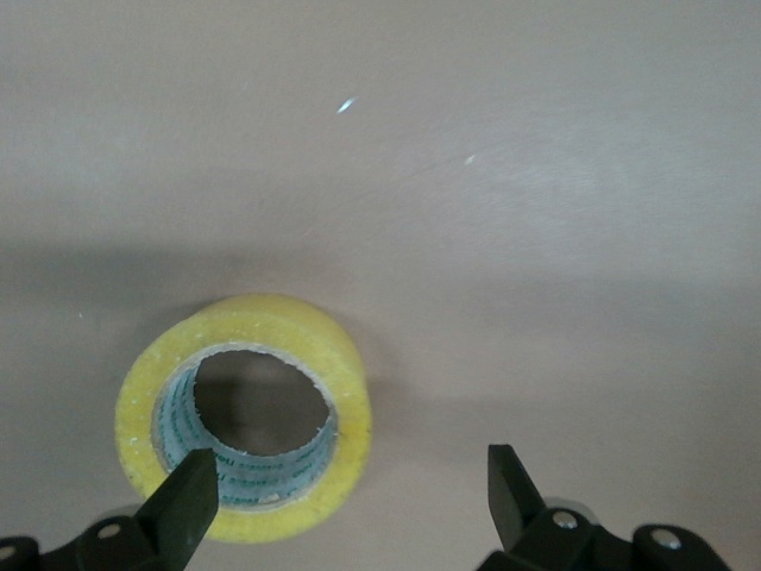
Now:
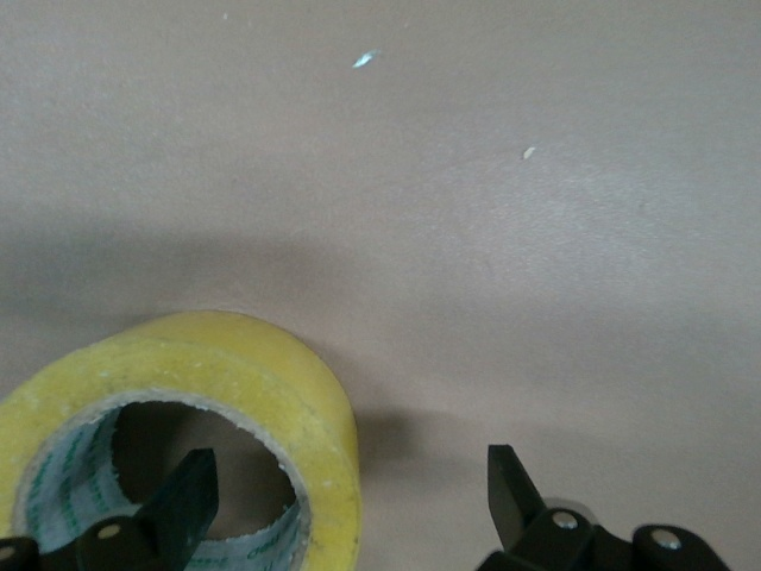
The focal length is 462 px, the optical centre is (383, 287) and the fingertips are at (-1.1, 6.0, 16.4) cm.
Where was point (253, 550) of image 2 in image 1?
[300, 457]
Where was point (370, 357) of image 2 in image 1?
[369, 316]
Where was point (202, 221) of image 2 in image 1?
[242, 231]
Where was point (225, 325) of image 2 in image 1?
[268, 299]
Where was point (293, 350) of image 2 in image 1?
[315, 314]
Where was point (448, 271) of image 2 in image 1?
[420, 250]
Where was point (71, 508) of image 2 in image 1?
[178, 431]
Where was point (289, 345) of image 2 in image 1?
[312, 311]
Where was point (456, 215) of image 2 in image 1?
[420, 210]
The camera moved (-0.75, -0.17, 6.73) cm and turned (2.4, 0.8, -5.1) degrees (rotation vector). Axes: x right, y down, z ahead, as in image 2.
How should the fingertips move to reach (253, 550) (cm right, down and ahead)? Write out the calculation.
Match in image 1: (300, 457)
Lens distortion: small
Corrected for the turn = (300, 457) rotated by (-2.4, -0.8, 5.1) degrees = (276, 471)
Shift in y = 471 - 550 = -79 px
Pixels from centre = 471 - 287 = 184 px
Depth = (focal length * move down - pixels from centre * move ahead) / shift = (462 * (-0.17) - 184 * 6.73) / (-79) = (-78.54 - 1238.32) / (-79) = -1316.86 / (-79) = 16.7 cm
Right of the camera = (x - centre x) * depth / focal length = (253 - 383) * 16.7 / 462 = -4.7 cm
Down from the camera = (y - centre y) * depth / focal length = (550 - 287) * 16.7 / 462 = 9.5 cm
Offset = (right, down, depth) - fingertips = (-4.7, 9.5, 16.7) - (-1.1, 6.0, 16.4) = (-3.6, 3.5, 0.3) cm
Between the fingers? no
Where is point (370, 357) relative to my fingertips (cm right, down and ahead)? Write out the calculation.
Match in image 1: (369, 316)
Lens distortion: small
Corrected for the turn = (369, 316) rotated by (-2.4, -0.8, 5.1) degrees = (359, 334)
Shift in y = 334 - 357 = -23 px
Pixels from centre = 334 - 287 = 47 px
Depth = (focal length * move down - pixels from centre * move ahead) / shift = (462 * (-0.17) - 47 * 6.73) / (-23) = (-78.54 - 316.31) / (-23) = -394.85 / (-23) = 17.2 cm
Right of the camera = (x - centre x) * depth / focal length = (370 - 383) * 17.2 / 462 = -0.5 cm
Down from the camera = (y - centre y) * depth / focal length = (357 - 287) * 17.2 / 462 = 2.6 cm
Offset = (right, down, depth) - fingertips = (-0.5, 2.6, 17.2) - (-1.1, 6.0, 16.4) = (0.6, -3.4, 0.8) cm
Between the fingers? no
